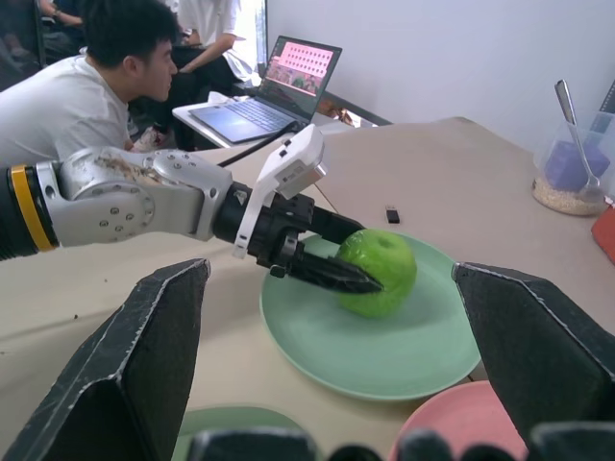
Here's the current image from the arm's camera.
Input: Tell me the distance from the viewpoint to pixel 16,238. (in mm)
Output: 244 mm
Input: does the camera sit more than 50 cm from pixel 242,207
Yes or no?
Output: no
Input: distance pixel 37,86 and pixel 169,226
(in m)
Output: 0.748 m
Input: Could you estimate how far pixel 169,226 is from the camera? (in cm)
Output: 28.9 cm
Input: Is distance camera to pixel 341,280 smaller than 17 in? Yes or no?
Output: yes
